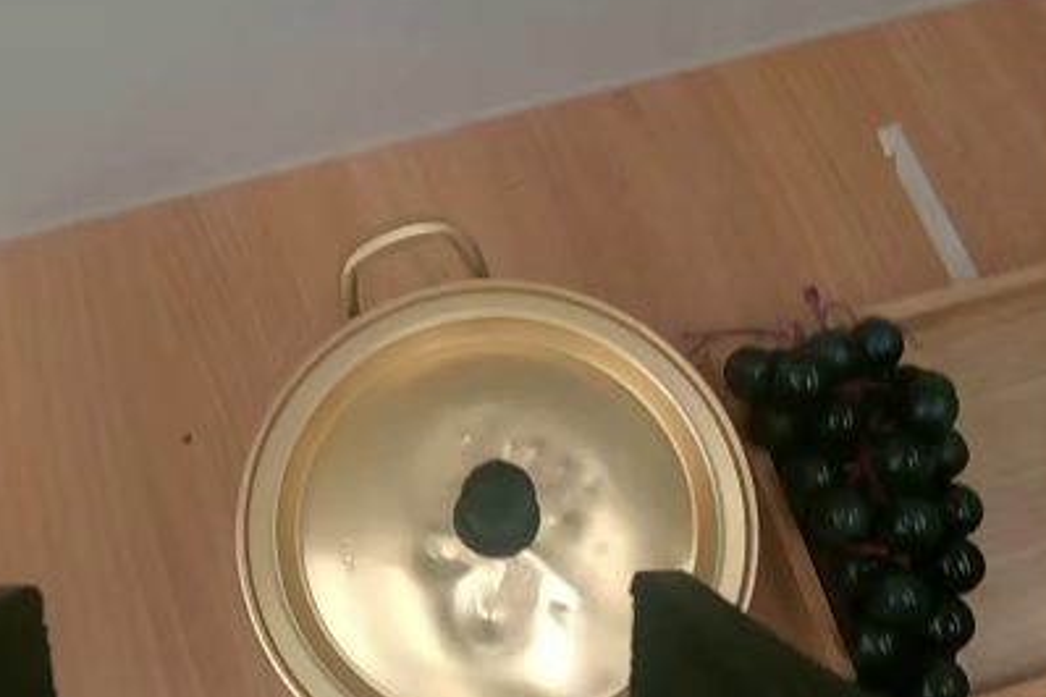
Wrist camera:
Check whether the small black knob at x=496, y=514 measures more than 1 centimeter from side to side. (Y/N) Y.
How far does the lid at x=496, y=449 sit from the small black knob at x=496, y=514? 3.5 centimeters.
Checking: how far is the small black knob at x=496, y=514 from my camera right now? 31.0 centimeters.
